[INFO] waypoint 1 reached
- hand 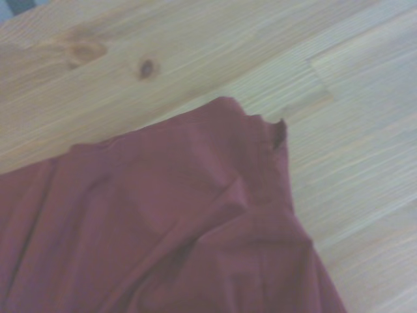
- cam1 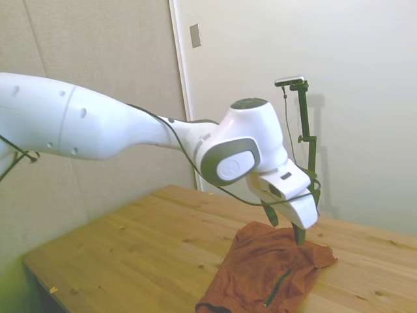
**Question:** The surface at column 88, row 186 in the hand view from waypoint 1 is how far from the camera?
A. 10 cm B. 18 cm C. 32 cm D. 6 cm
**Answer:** C.

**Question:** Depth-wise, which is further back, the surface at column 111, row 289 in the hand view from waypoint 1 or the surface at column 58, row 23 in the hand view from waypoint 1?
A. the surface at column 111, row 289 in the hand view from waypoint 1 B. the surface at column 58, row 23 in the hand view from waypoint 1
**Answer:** B.

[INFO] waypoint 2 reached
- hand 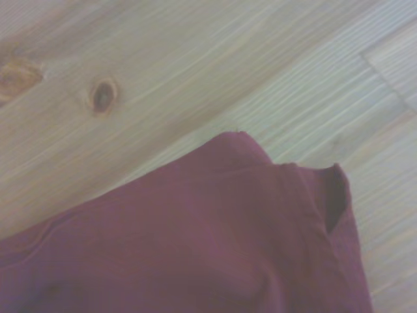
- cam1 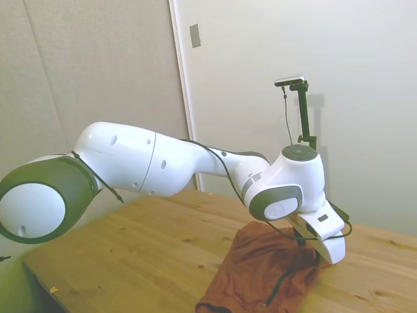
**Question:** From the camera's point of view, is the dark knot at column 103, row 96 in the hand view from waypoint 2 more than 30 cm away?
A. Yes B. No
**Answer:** B.

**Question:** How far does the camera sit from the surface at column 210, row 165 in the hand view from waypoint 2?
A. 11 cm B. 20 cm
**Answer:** B.

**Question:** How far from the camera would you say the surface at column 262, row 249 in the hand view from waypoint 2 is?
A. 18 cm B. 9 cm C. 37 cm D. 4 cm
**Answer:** A.

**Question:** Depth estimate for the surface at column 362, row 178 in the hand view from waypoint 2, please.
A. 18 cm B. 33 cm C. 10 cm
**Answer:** A.

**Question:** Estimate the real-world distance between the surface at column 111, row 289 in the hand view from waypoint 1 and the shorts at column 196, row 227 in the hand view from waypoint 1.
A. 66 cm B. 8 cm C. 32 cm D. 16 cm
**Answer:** B.

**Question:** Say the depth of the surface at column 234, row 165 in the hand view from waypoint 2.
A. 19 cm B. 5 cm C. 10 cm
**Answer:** A.

